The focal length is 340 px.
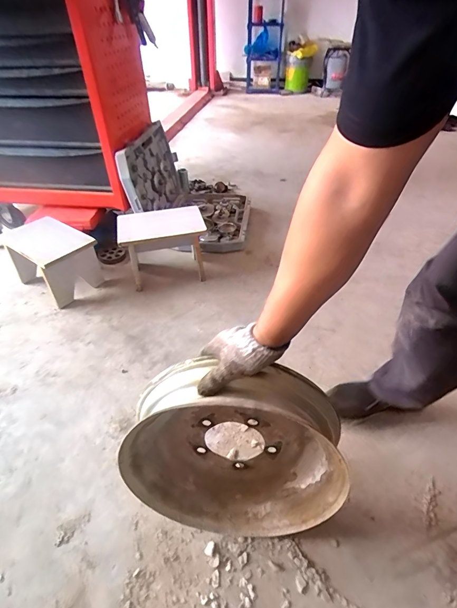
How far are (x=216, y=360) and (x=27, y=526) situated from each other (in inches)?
21.90

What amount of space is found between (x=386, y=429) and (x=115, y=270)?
1097 mm

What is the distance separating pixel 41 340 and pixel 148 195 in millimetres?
772

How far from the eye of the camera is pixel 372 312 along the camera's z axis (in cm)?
118.0

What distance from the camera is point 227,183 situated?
2032 millimetres

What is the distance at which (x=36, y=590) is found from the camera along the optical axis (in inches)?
24.25

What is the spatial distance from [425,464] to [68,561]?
0.776m

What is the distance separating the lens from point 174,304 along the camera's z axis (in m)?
1.219

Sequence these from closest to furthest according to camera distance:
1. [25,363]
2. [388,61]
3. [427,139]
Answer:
[388,61], [427,139], [25,363]

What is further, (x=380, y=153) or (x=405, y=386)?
(x=405, y=386)

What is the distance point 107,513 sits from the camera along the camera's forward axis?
70.7 centimetres

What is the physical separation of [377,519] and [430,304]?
1.567 ft

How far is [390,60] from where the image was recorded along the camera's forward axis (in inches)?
9.32

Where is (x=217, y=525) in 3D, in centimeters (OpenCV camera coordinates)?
(-2.3, 44.1, 68.0)

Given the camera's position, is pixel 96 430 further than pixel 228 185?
No

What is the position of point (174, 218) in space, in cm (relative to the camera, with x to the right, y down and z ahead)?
(-19.4, -30.5, 122.3)

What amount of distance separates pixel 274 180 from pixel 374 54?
1.861 m

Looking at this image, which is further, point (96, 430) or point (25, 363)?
point (25, 363)

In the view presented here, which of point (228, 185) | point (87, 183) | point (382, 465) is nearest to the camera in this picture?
point (382, 465)

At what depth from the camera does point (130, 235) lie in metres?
1.143

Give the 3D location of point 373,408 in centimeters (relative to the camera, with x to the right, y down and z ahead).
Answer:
(34.4, 24.8, 80.8)

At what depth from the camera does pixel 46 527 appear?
69.4cm

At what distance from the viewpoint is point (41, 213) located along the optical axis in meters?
1.526
